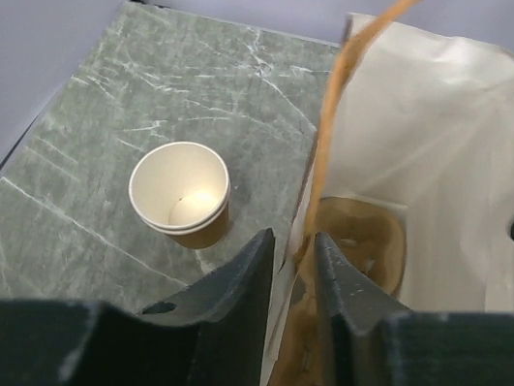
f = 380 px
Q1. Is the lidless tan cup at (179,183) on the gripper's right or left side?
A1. Relative to the gripper, the lidless tan cup at (179,183) is on the left.

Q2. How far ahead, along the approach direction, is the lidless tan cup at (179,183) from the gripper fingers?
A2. The forward distance from the fingertips along the gripper's axis to the lidless tan cup at (179,183) is 178 millimeters.

